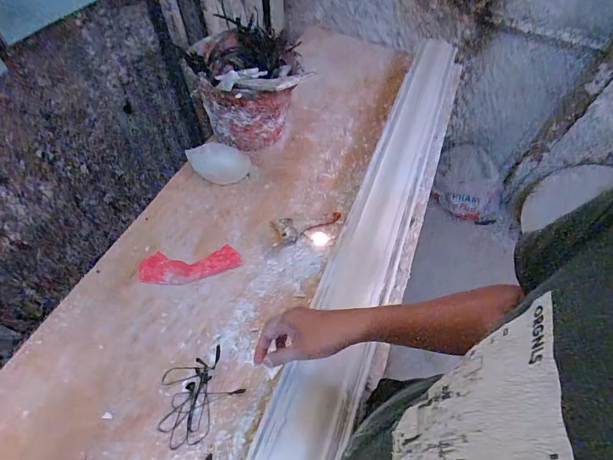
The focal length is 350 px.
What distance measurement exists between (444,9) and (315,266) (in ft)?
3.493

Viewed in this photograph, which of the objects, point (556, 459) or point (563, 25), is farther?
point (563, 25)

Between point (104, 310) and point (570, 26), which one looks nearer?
point (104, 310)

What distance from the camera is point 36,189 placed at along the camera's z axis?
3.453 feet

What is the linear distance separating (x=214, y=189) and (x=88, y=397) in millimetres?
486

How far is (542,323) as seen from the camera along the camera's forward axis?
241 millimetres

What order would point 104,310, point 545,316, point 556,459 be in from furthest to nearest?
point 104,310 → point 545,316 → point 556,459

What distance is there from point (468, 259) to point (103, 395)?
5.882ft

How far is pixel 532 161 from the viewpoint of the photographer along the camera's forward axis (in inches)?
66.76

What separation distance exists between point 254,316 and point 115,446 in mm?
289

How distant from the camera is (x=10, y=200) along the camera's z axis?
97.7cm

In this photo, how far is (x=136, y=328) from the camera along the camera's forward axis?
65.5cm

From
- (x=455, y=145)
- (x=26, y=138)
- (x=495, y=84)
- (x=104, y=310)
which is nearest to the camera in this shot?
(x=104, y=310)

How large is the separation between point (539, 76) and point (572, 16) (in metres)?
0.244

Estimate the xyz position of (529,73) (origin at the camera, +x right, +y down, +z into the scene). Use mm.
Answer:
(906, -635, 1442)

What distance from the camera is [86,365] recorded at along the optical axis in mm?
612

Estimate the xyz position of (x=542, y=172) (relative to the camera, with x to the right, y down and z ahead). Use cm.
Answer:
(104.9, -25.5, 157.5)

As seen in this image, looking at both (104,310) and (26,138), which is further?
(26,138)

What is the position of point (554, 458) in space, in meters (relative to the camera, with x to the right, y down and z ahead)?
(0.132, 0.121, 0.188)

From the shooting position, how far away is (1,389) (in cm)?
58.4

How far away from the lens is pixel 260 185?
0.868 metres

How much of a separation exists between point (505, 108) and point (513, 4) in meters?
0.468

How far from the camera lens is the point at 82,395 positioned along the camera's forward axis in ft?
1.911
